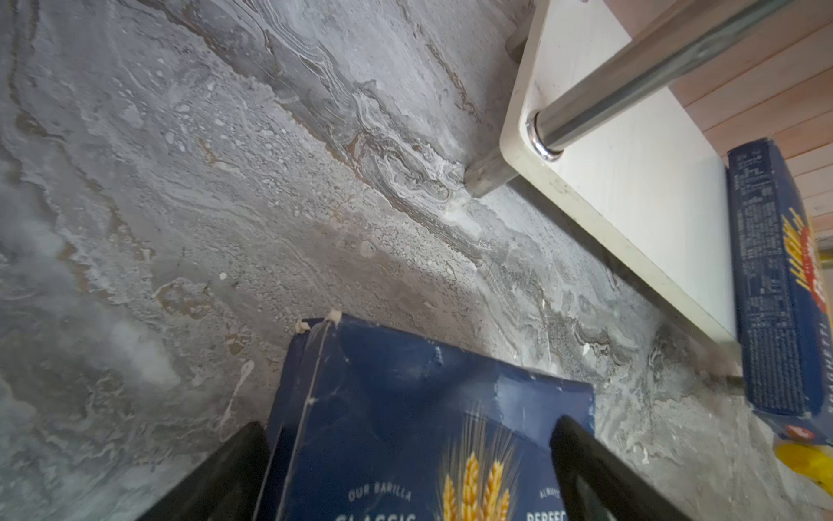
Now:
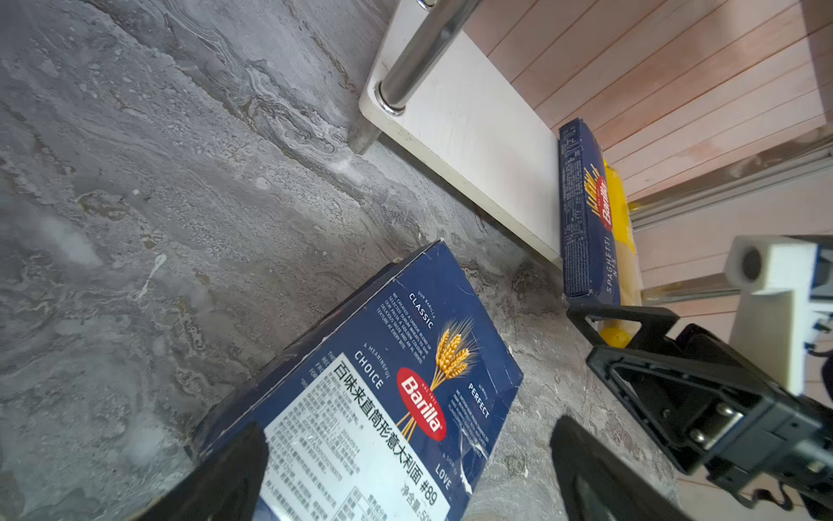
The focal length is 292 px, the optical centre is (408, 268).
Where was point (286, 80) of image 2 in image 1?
[398, 105]
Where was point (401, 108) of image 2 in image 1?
[560, 151]
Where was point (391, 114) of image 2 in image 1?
[546, 160]
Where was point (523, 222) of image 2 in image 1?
[695, 297]
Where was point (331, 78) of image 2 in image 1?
[447, 98]
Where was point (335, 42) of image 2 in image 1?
[452, 49]
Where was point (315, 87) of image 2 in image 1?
[429, 111]
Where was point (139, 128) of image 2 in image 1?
[230, 187]
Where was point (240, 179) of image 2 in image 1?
[341, 247]
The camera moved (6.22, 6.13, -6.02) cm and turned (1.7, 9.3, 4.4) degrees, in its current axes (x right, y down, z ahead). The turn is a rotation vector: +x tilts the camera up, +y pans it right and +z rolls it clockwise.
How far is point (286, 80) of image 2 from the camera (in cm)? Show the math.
Match in image 1: (398, 105)
Lens distortion: small, but non-square pixels can throw off triangulation
Depth: about 26.9 cm
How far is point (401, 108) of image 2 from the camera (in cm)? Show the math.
Match in image 1: (560, 151)
Lens distortion: small, but non-square pixels can throw off triangulation
Depth: about 24.8 cm
